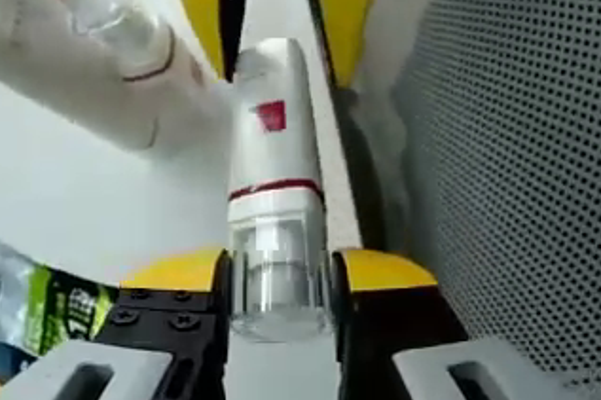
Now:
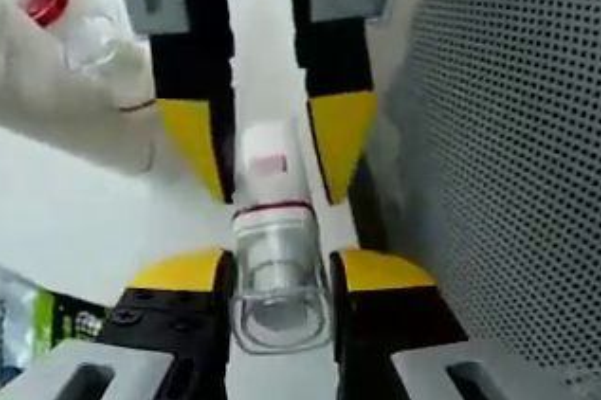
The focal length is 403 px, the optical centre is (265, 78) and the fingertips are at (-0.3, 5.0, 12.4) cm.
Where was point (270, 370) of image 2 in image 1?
[270, 367]
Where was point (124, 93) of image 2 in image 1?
[130, 62]
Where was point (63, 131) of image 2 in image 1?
[68, 98]
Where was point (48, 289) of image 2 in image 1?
[44, 264]
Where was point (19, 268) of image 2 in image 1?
[18, 243]
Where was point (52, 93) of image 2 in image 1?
[59, 55]
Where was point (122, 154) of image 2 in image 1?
[125, 127]
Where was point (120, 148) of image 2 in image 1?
[123, 121]
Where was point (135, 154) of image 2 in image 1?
[138, 128]
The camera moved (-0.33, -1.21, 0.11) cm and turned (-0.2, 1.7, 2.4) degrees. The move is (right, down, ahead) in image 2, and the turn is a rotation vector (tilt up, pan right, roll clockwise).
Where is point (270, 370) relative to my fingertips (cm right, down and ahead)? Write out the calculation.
Same point in image 1: (270, 367)
Lens distortion: too large to triangulate
Estimated depth ≈ 18.3 cm
Right of the camera ≈ 0.2 cm
Down from the camera ≈ 16.4 cm
Offset = (right, down, depth) − fingertips = (0.2, 16.4, 18.3) − (-0.3, 5.0, 12.4) = (0.5, 11.4, 5.9) cm
If I closed now, would that point be between the fingertips? no
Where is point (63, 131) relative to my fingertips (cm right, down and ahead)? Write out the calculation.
Same point in image 1: (68, 98)
Lens distortion: too large to triangulate
Estimated depth ≈ 15.1 cm
Right of the camera ≈ -8.4 cm
Down from the camera ≈ 2.2 cm
Offset = (right, down, depth) − fingertips = (-8.4, 2.2, 15.1) − (-0.3, 5.0, 12.4) = (-8.1, -2.8, 2.7) cm
If I closed now, would that point be between the fingertips? no
